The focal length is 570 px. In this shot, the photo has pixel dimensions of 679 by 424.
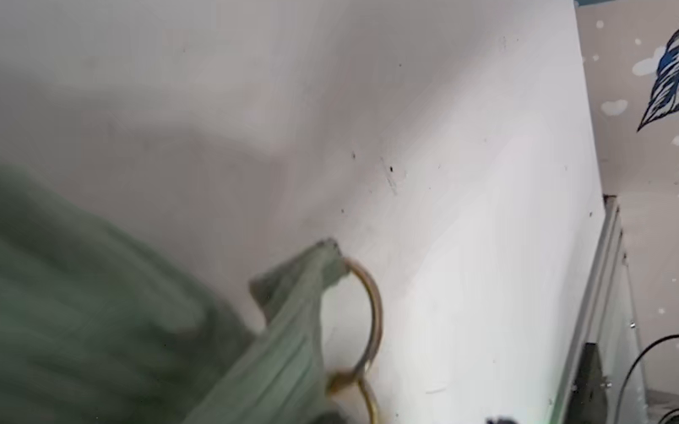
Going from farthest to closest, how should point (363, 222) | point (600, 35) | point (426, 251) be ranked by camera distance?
point (600, 35) > point (426, 251) > point (363, 222)

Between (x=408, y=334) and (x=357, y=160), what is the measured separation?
0.073 meters

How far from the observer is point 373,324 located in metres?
0.216

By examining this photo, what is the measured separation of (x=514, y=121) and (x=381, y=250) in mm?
171

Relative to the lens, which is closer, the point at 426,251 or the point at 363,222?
the point at 363,222

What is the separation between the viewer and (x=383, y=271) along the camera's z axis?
0.223m

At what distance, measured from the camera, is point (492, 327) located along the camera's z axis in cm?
31.2

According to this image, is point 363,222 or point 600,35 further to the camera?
point 600,35

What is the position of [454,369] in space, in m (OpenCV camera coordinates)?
(0.056, 0.067, 0.275)

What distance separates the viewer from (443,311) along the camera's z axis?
26.4 cm

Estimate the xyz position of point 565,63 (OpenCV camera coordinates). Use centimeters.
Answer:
(19.5, -11.9, 45.7)

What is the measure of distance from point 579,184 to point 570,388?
160mm

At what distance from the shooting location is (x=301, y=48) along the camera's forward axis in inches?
7.14

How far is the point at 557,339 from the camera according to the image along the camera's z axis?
0.418 meters

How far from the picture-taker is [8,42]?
0.375 ft

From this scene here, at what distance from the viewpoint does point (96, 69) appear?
0.128m

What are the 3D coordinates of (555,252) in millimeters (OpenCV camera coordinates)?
(163, 28, 418)

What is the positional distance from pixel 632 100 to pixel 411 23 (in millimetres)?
445

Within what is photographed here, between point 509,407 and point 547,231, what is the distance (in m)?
0.126

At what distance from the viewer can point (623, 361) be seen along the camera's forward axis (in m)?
0.607

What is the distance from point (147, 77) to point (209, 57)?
1.9 centimetres

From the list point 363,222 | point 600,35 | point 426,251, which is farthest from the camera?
point 600,35
